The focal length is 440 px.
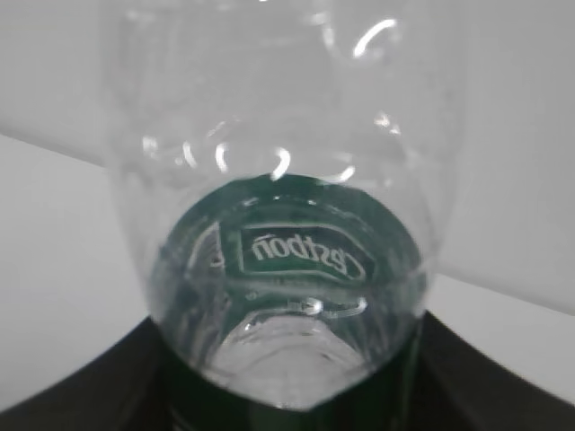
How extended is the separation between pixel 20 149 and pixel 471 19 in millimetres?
512

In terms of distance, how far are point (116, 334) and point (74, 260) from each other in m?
0.095

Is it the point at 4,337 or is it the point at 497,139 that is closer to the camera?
the point at 4,337

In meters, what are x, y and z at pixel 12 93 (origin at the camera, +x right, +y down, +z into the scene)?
(-0.323, -0.122, 0.517)

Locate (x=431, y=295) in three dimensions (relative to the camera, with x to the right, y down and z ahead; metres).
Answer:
(0.145, 0.099, 0.451)

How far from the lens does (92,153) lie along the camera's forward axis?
0.533m

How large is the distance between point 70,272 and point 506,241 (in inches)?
17.05

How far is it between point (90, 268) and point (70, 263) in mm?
17

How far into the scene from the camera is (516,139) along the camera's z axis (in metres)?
0.435

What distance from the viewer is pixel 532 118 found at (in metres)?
0.424

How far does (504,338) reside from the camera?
1.355 ft

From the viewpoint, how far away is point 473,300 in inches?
18.10

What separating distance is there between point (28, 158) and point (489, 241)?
0.532 m

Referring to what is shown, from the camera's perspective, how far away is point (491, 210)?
47.3cm

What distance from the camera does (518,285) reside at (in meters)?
0.504

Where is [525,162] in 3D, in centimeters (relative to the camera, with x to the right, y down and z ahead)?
(23.5, -3.6, 44.4)

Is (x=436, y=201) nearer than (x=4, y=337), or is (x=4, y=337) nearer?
(x=4, y=337)

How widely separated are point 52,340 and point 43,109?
12.60 inches

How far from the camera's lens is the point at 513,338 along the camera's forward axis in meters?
0.417

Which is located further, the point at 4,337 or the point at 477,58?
the point at 477,58

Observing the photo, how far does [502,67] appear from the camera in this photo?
410 mm
